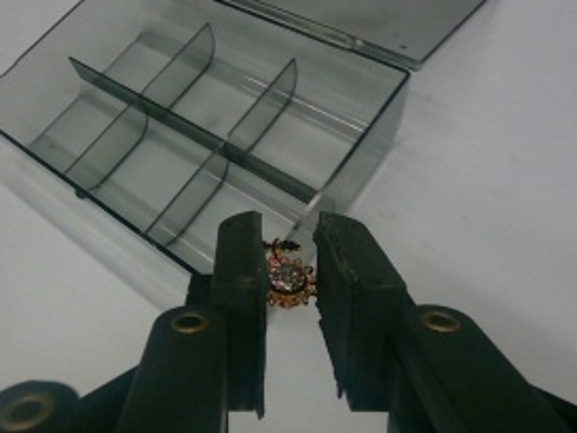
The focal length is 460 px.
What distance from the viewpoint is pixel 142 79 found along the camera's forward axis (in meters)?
0.273

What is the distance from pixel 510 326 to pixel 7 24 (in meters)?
0.365

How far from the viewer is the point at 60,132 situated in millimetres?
261

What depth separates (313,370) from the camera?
0.191 metres

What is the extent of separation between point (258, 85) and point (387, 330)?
0.682 feet

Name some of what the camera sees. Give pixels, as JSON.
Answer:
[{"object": "small round gold ornament", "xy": [290, 281]}, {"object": "box", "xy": [203, 129]}]

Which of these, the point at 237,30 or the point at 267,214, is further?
the point at 237,30

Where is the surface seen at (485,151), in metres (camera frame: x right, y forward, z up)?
(0.093, 0.229, 0.031)

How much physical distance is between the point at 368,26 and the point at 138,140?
13.4 cm

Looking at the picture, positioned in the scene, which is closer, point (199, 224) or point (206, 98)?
point (199, 224)

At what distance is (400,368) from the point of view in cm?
7.2

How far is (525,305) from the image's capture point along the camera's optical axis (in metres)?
0.195

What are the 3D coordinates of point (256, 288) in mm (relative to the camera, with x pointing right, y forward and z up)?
(-5, 77, -12)

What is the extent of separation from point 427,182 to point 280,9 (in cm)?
11.1

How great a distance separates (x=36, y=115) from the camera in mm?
253

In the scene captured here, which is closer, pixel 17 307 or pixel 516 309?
pixel 516 309

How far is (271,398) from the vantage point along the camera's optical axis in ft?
0.616

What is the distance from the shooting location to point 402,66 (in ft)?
0.682
